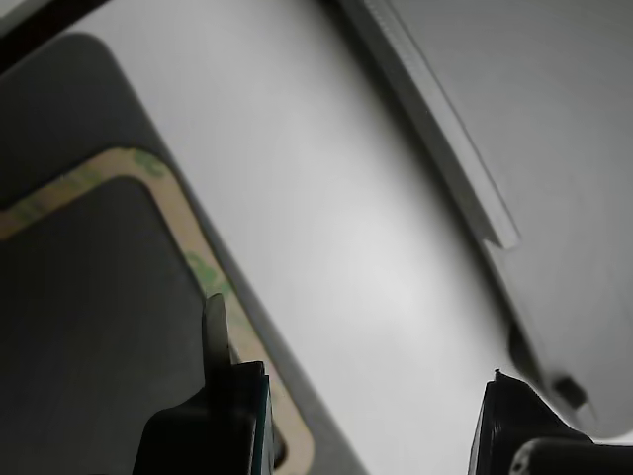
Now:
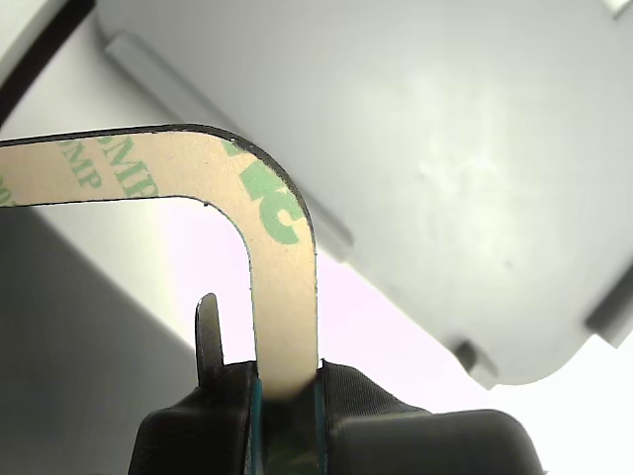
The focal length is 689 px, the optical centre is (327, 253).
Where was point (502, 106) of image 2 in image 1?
out of view
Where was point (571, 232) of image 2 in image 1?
out of view
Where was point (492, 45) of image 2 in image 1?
out of view
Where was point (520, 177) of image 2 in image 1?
out of view
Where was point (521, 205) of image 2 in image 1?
out of view
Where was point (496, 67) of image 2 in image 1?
out of view
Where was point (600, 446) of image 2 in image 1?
out of view
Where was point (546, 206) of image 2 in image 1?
out of view
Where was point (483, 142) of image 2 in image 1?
out of view
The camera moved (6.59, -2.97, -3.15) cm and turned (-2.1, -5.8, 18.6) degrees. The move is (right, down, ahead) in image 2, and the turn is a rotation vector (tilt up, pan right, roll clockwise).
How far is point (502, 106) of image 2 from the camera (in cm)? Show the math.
Same point in image 1: out of view, so can't triangulate
Depth by eye ≈ 23.7 cm
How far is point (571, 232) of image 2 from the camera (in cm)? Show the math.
Same point in image 1: out of view, so can't triangulate
Depth by eye ≈ 24.9 cm
